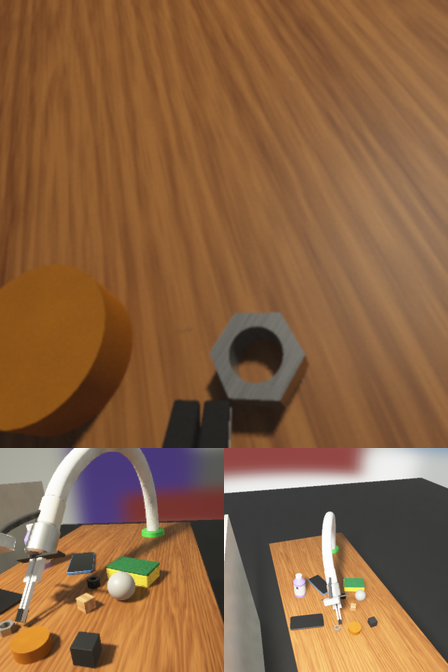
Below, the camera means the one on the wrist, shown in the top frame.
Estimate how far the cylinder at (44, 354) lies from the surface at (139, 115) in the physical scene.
Looks like 137 mm.

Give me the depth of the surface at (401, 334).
Estimated at 123 mm.

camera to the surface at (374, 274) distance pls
Close to 136 mm.

